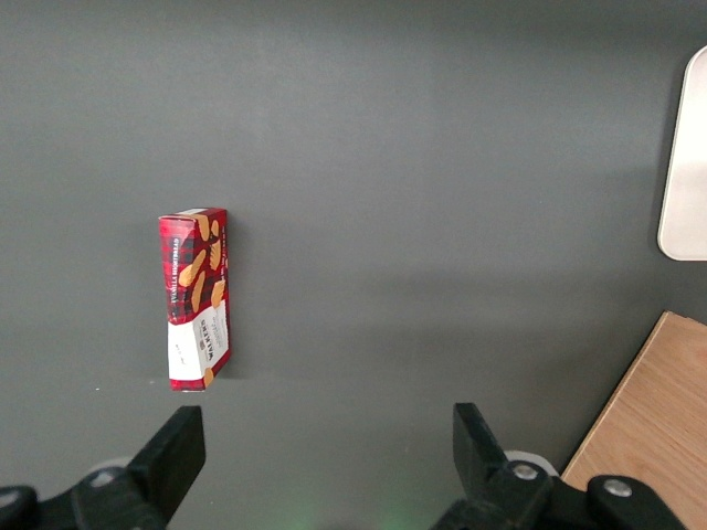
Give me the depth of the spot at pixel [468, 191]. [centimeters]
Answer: about 53.0 cm
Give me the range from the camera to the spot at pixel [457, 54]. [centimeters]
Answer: about 49.0 cm
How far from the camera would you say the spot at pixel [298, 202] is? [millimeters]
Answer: about 530 mm
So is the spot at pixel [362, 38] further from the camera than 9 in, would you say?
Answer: yes
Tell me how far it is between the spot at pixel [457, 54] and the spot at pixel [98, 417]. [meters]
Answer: about 0.665 m
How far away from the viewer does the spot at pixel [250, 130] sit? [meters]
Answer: about 0.508 m
